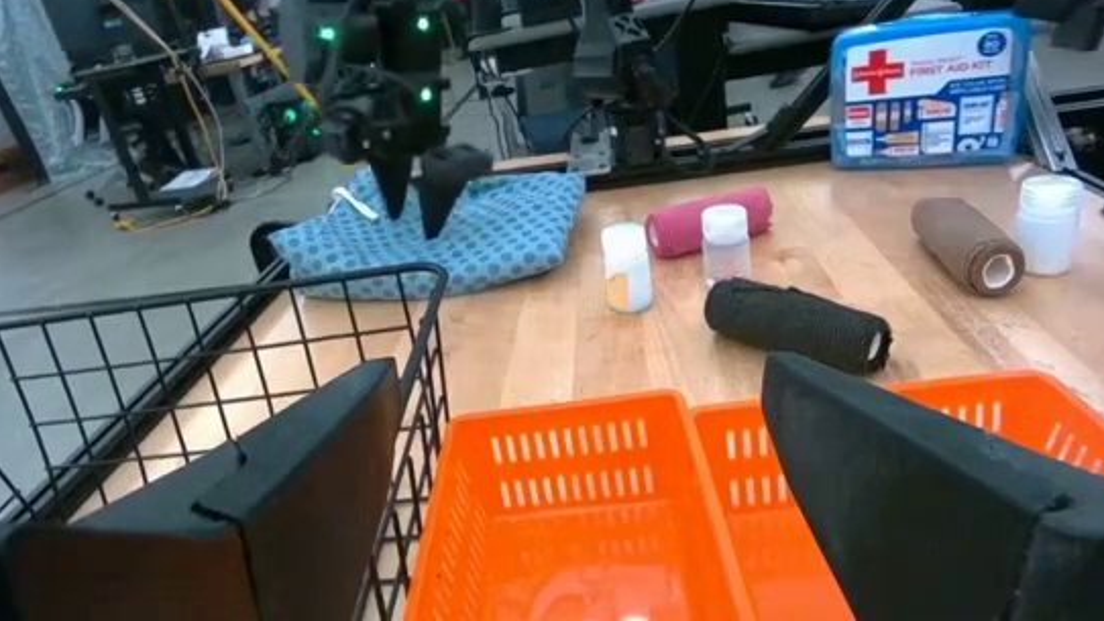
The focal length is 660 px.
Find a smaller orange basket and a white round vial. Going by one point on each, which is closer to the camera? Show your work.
Smaller orange basket: pixel (573, 522), depth: about 31.8 cm
White round vial: pixel (1050, 192), depth: about 41.7 cm
Comparison: 31.8 < 41.7
Closer: smaller orange basket
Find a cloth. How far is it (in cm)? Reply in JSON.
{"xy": [506, 235], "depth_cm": 58.0}
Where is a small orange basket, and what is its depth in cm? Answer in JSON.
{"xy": [1017, 404], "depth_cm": 27.3}
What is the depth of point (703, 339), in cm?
43.8
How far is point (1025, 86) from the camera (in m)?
0.585
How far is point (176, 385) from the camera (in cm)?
49.0
